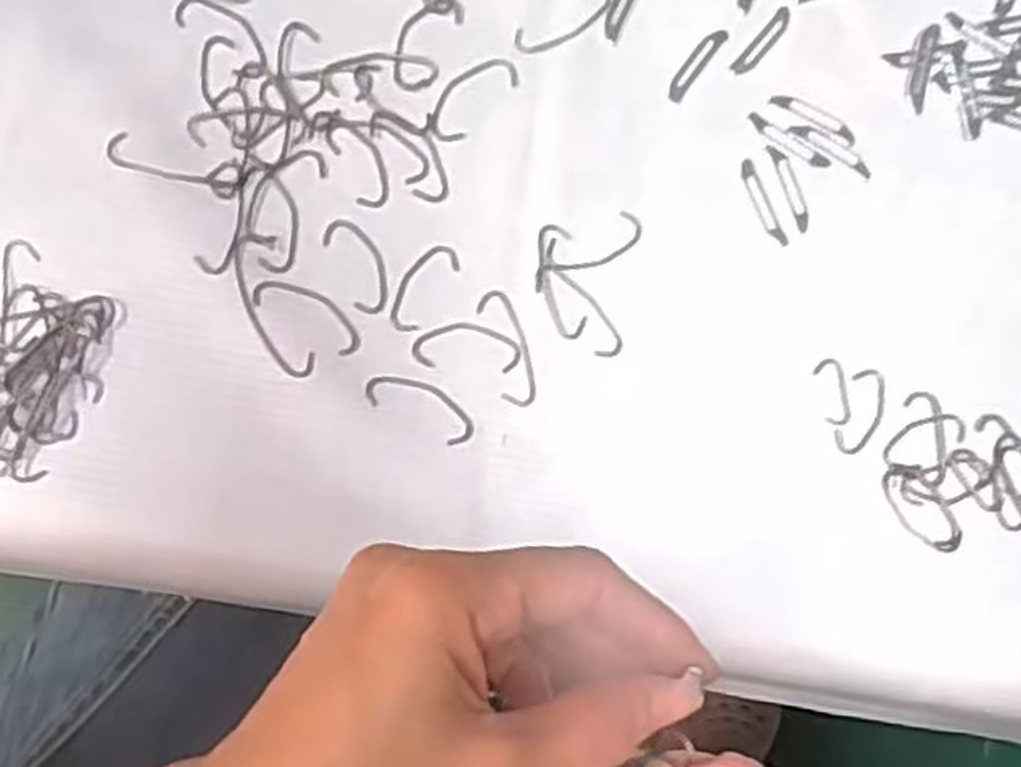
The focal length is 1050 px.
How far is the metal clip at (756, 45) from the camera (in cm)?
38.5
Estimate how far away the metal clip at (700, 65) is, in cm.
38.1
